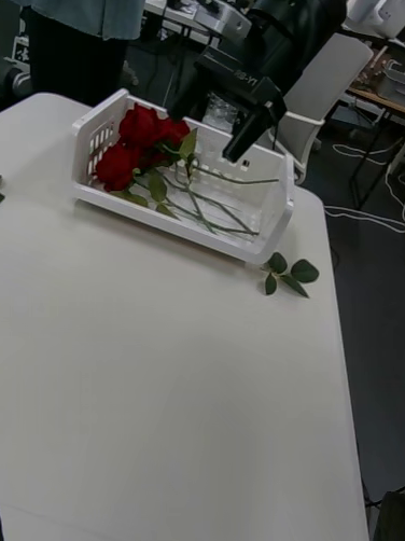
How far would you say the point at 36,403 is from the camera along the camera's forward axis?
0.414 meters

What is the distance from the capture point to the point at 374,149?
3.943 meters

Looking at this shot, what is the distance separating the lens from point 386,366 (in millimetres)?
1784

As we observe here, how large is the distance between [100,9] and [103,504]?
1237 mm

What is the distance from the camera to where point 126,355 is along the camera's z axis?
19.61 inches

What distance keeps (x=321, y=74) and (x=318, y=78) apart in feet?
0.054

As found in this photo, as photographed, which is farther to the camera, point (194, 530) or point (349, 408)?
point (349, 408)

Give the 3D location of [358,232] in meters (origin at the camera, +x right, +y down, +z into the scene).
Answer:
(0.978, -0.238, 2.702)

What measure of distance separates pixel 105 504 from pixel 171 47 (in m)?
4.041

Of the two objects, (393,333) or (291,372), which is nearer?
(291,372)

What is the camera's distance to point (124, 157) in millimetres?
724

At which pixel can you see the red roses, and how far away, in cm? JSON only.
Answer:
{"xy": [140, 143], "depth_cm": 75.3}

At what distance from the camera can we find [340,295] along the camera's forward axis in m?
2.091

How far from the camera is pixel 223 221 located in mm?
794

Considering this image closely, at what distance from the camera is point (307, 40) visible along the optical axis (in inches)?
17.60

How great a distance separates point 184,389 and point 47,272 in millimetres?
243

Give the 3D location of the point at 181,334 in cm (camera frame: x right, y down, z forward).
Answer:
(-2.8, 8.5, 55.2)
